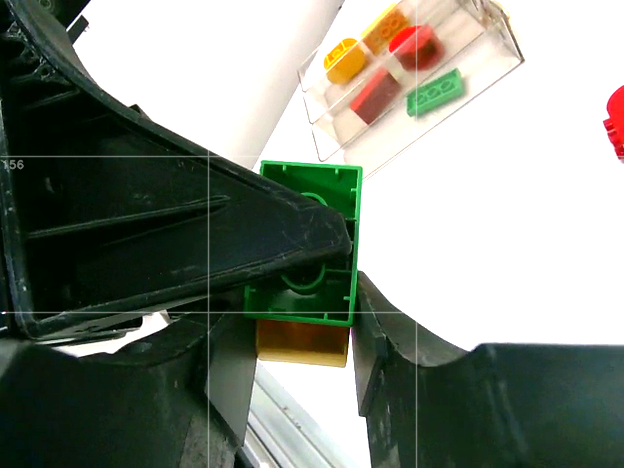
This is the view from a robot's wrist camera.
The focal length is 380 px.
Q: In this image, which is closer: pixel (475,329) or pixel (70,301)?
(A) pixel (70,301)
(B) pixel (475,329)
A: A
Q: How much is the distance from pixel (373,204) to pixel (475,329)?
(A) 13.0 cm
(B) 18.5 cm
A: B
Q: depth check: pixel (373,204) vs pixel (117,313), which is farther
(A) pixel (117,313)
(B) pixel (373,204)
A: B
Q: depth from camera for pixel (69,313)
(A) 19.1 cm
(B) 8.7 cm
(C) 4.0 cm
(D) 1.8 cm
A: B
